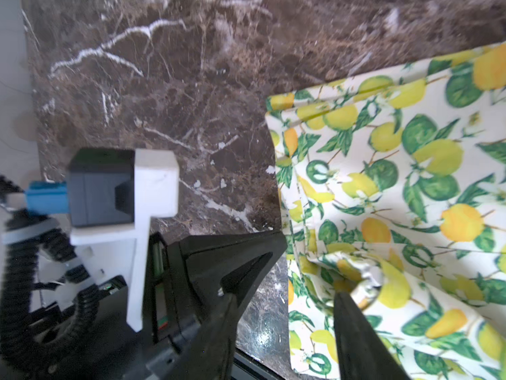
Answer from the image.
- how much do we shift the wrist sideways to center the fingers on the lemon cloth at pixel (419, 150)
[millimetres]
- right by 89 mm
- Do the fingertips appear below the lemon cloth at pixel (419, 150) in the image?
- yes
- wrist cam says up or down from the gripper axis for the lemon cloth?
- up
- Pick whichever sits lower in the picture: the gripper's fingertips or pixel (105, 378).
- pixel (105, 378)
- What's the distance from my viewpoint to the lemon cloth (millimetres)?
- 151 mm
